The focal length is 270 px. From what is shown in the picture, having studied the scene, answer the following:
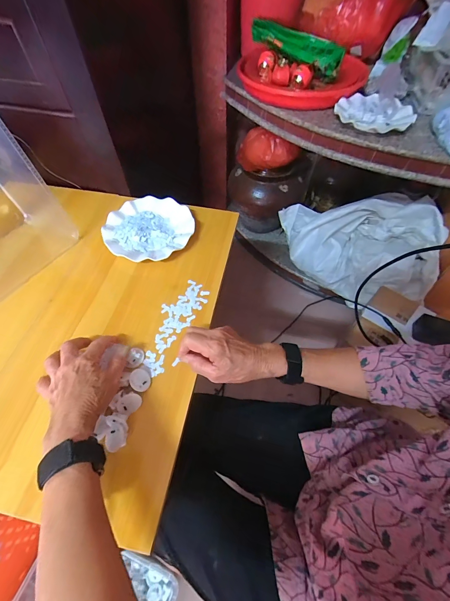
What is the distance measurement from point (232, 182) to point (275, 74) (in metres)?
0.400

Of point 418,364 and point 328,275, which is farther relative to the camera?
point 328,275

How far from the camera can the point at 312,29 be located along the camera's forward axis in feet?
2.986

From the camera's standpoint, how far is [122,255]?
52.5 cm

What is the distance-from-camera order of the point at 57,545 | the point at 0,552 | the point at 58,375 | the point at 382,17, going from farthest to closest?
the point at 382,17 → the point at 0,552 → the point at 58,375 → the point at 57,545

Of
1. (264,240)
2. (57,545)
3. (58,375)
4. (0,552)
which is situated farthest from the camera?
(264,240)

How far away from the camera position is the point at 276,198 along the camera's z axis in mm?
1049

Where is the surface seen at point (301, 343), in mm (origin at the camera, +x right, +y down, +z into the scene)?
(281, 158, 1000)

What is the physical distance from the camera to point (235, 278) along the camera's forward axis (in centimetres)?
116.7

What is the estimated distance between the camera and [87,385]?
331 millimetres

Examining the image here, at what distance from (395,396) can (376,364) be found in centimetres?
5.0

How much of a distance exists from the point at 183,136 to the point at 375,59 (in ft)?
2.243

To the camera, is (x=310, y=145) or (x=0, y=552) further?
(x=310, y=145)

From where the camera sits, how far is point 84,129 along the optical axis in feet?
1.856

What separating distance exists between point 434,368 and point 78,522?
0.415 meters

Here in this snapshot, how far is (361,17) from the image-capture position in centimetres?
72.5

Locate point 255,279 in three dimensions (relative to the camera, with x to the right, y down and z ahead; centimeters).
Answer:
(12.9, -9.0, 116.2)

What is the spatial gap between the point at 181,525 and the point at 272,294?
0.858 m

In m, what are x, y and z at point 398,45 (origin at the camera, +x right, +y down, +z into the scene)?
(0.467, -0.687, 0.735)

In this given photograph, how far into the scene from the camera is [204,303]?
0.494 m

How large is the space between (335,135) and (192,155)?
68.0 centimetres

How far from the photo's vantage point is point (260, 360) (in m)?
0.386

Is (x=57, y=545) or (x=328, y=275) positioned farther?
(x=328, y=275)
